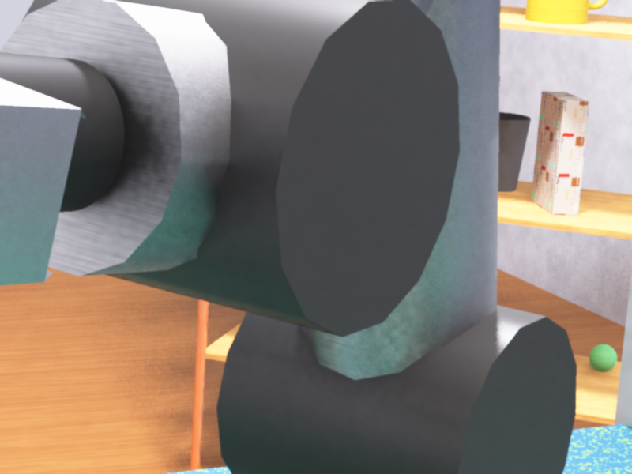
(1) Tell me the distance from the viewpoint to the spot at <261, 398>. [centimeters] Number only.
Solution: 61.0
(2) Tell me the distance from the viewpoint to the spot at <396, 472>. [centimeters] Number only.
Solution: 57.7
(3) Tell me the distance from the viewpoint to the spot at <306, 435>. [centimeters] Number only.
Solution: 59.7
(4) Tell me the distance from the viewpoint to the spot at <142, 94>. [centimeters] Number only.
Solution: 41.8
(5) Tell me the distance from the viewpoint to the spot at <11, 171>. [centimeters] Number only.
Solution: 33.7
(6) Tell me the distance from the viewpoint to the spot at <363, 13>. [centimeters] Number only.
Solution: 43.9
